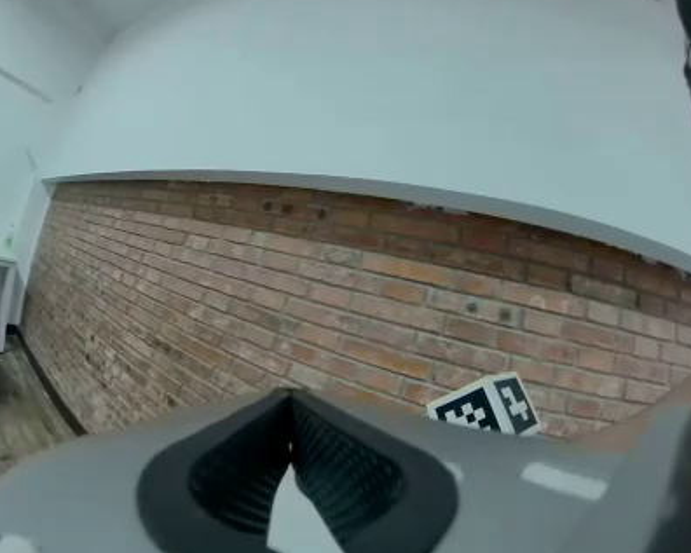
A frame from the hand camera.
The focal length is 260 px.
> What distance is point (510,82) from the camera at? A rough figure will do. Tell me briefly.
The image puts point (510,82) at a depth of 0.55 meters.
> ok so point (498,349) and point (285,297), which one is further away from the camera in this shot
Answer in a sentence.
Between point (498,349) and point (285,297), the object deeper in the scene is point (285,297).
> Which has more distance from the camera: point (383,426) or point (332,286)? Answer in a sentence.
As for point (332,286) and point (383,426), the farther away is point (332,286).
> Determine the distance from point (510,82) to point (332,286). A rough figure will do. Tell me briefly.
distance from point (510,82) to point (332,286) is roughly 0.72 meters
